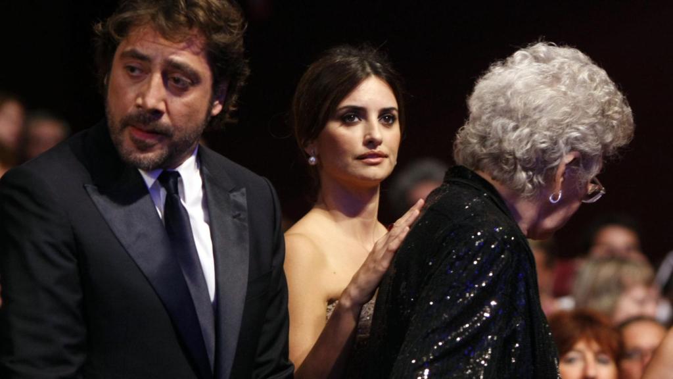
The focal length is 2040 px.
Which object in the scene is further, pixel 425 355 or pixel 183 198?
pixel 183 198

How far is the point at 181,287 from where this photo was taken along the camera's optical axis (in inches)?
145

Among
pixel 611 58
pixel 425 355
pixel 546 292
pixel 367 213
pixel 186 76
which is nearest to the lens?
pixel 425 355

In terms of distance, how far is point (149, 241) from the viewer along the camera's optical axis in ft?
12.1

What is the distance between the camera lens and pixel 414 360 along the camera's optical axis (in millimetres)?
3289

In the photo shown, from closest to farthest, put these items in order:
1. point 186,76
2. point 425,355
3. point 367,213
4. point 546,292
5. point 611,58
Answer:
point 425,355
point 186,76
point 367,213
point 546,292
point 611,58

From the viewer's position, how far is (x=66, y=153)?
12.3 feet

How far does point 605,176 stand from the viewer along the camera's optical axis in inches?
386

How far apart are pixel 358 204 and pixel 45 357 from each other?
2003 millimetres

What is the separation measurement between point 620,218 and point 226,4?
18.2 ft

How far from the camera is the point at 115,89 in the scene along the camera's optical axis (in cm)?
387

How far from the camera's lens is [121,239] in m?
3.63

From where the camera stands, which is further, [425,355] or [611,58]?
[611,58]

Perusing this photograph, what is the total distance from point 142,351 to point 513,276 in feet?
2.24

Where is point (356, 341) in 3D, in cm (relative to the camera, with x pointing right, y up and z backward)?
(5, -35, -468)

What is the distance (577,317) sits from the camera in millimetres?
6496

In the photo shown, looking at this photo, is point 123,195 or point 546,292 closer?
point 123,195

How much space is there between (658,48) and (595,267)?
196cm

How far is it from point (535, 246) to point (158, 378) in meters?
4.71

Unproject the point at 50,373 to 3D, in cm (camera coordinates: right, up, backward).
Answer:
(-48, -31, -341)

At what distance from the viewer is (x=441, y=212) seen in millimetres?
3625

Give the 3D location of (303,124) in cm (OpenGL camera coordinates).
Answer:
(-9, 17, -539)

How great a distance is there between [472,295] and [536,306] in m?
0.20
